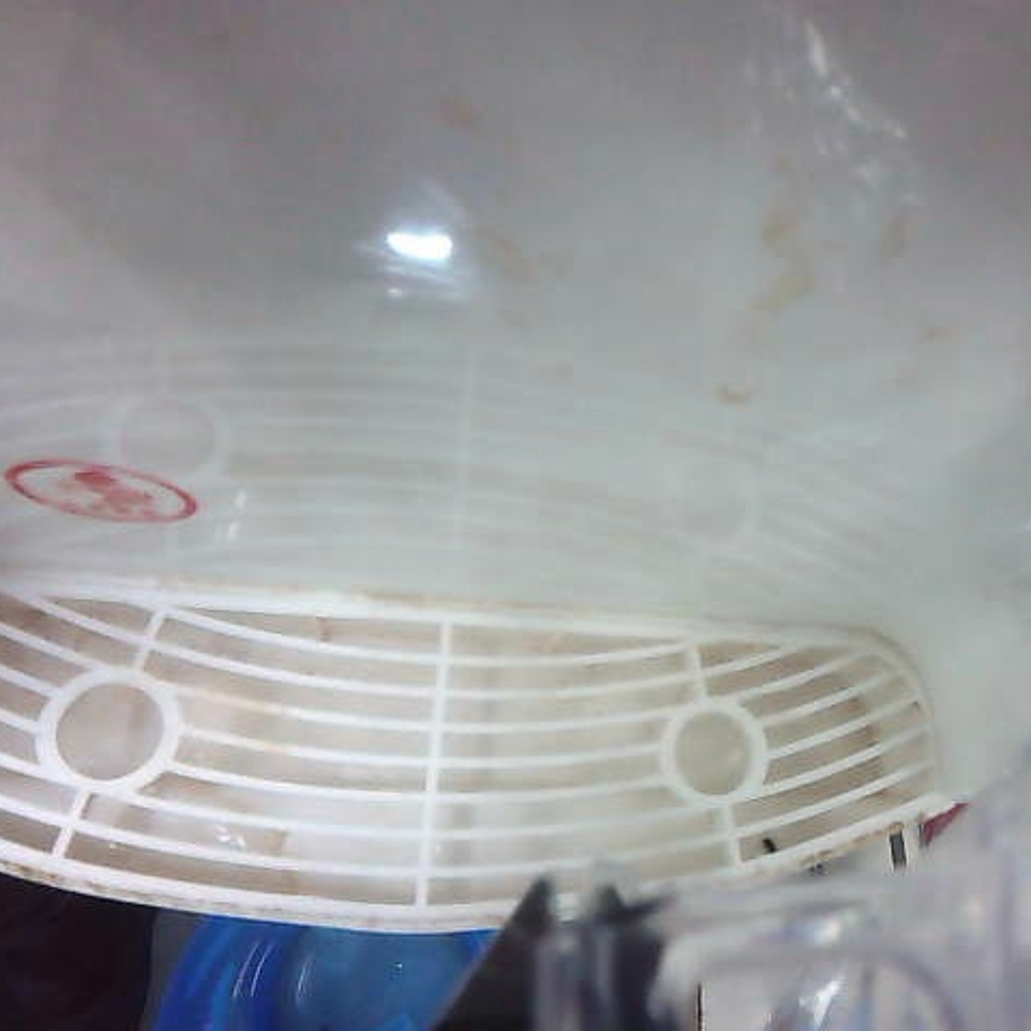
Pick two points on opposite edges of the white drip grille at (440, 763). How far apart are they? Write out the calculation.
True size ≈ 6.4 cm
Endpoints: (432, 930), (448, 606)
Apparent size = √((448 − 432)² + (930 − 606)²) = 324 px
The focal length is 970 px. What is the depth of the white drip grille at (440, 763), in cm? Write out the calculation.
Depth = focal length × true size / apparent size = 970 × 6.4 / 324 = 19.2 cm
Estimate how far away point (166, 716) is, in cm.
19.2
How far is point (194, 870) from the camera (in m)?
0.19
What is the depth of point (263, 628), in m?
0.20
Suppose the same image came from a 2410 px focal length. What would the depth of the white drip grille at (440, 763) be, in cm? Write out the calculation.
Depth = focal length × true size / apparent size = 2410 × 6.4 / 324 = 47.6 cm
